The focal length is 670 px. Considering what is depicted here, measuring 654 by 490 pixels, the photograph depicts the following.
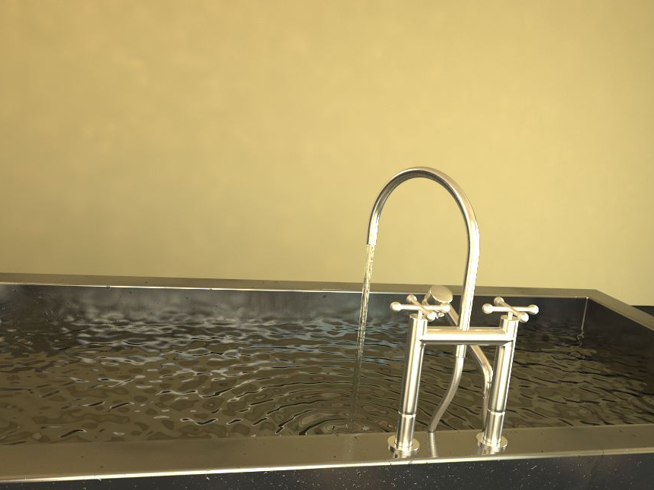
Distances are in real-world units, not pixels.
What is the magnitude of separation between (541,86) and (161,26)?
2560 mm

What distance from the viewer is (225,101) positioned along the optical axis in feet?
13.7

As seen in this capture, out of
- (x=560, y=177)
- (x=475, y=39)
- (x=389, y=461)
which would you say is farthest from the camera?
(x=560, y=177)

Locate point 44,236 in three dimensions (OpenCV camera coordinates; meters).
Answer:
(-1.70, -0.05, 4.10)

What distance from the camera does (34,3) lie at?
381 cm

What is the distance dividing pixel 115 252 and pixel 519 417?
322 centimetres

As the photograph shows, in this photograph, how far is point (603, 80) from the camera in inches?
186

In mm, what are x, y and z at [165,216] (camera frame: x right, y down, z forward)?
(-1008, -179, 4241)

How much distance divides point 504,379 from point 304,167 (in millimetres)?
3349

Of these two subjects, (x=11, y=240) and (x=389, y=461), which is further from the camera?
(x=11, y=240)

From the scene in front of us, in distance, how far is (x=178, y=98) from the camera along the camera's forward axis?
4.10 meters

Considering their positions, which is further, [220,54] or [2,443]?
[220,54]

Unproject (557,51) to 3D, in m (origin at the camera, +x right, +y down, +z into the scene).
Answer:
(1.59, -1.34, 4.59)

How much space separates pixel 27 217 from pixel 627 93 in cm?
412

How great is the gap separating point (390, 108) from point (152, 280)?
9.19ft

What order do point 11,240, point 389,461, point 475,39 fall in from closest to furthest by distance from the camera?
point 389,461
point 11,240
point 475,39

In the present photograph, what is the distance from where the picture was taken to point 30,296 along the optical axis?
184 cm

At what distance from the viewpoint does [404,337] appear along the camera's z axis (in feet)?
6.66

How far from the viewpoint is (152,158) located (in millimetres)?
4143

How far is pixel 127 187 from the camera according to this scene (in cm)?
415

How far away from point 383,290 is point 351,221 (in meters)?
2.45

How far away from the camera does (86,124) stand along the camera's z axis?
4.01m
